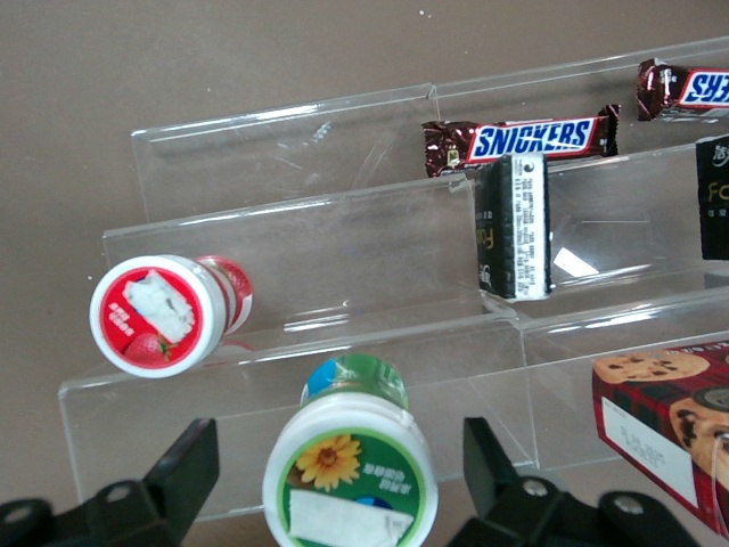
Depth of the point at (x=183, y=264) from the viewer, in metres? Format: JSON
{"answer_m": 0.193}
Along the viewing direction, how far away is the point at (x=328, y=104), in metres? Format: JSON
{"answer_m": 0.357}
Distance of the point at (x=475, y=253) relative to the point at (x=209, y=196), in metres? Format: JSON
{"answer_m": 0.218}
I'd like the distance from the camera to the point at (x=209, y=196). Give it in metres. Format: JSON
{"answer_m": 0.359}
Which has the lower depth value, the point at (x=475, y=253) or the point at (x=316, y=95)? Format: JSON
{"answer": "point at (x=475, y=253)"}
